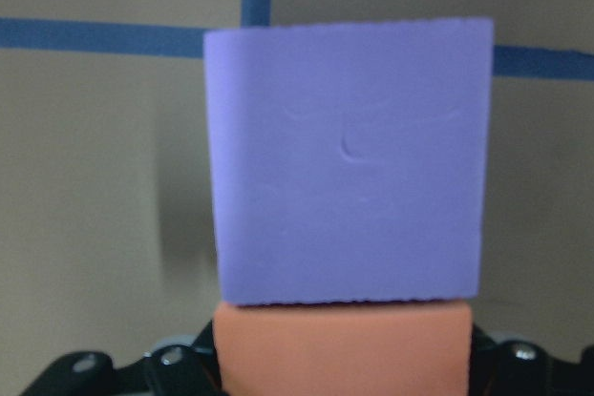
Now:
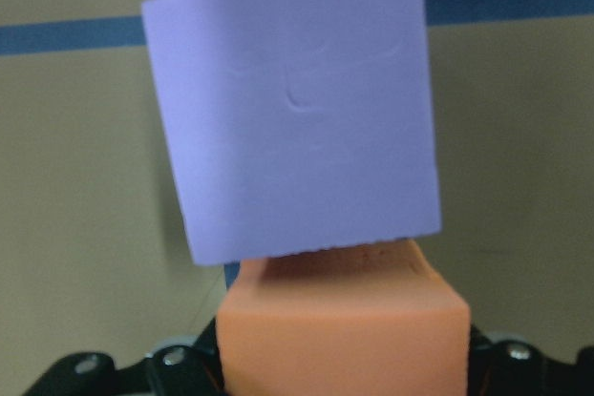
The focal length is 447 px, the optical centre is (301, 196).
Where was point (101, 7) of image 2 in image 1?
[140, 13]
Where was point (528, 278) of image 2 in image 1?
[533, 331]
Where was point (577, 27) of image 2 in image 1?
out of view
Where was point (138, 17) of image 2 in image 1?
[177, 28]
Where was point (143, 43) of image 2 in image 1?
[179, 55]
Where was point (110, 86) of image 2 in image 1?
[138, 93]
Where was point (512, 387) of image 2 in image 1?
on the gripper
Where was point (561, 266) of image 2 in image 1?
[566, 323]
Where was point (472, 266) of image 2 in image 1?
[479, 314]
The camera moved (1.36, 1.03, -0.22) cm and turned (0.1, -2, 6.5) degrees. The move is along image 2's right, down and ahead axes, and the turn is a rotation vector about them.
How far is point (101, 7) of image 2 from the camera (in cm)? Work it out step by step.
Match in image 1: (140, 13)
Lens distortion: small
Without the rotation = (140, 13) rotated by (-0.1, 2, -6.5) degrees = (138, 34)
Shift in x = 138 - 101 = 37 px
Pixels from centre = 138 - 301 = -163 px
Depth = (focal length * move right - pixels from centre * move ahead) / shift = (447 * 1.36 - (-163) * (-0.22)) / 37 = (607.92 - 35.86) / 37 = 572.06 / 37 = 15.5 cm
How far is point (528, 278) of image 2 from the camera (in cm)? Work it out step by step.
Match in image 1: (533, 331)
Lens distortion: small
Without the rotation = (533, 331) rotated by (-0.1, 2, -6.5) degrees = (568, 306)
Shift in x = 568 - 528 = 40 px
Pixels from centre = 568 - 301 = 267 px
Depth = (focal length * move right - pixels from centre * move ahead) / shift = (447 * 1.36 - 267 * (-0.22)) / 40 = (607.92 - (-58.74)) / 40 = 666.66 / 40 = 16.7 cm
